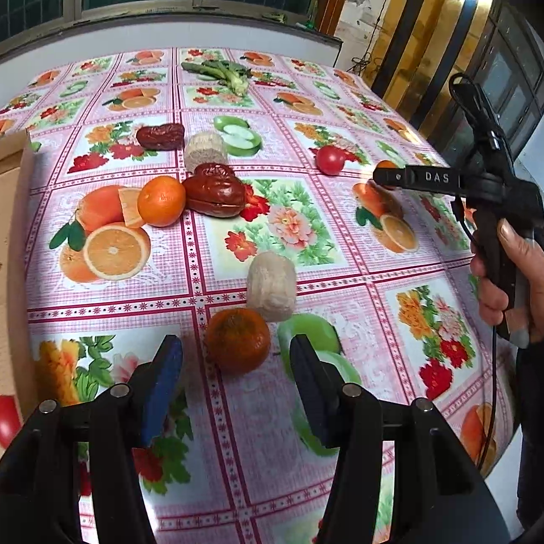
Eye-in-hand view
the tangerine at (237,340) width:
0.030 m
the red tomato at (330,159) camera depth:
0.220 m
